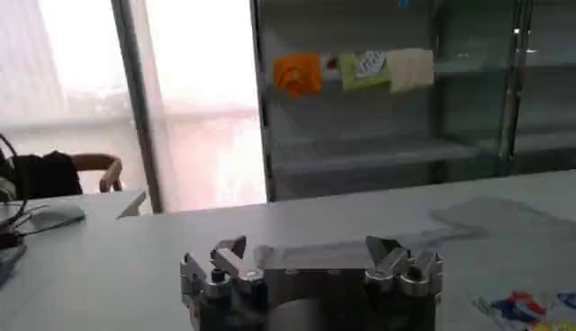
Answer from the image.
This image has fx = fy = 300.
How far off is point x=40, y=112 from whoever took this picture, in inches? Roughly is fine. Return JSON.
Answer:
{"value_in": 66}
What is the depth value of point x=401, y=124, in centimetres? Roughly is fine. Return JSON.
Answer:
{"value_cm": 161}
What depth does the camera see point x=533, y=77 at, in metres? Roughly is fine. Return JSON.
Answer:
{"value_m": 1.63}
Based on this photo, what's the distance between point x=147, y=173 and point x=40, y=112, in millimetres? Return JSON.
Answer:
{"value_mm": 669}
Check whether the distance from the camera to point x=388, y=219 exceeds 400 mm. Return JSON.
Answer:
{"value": true}
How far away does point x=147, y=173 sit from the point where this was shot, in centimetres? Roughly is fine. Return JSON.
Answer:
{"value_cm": 178}
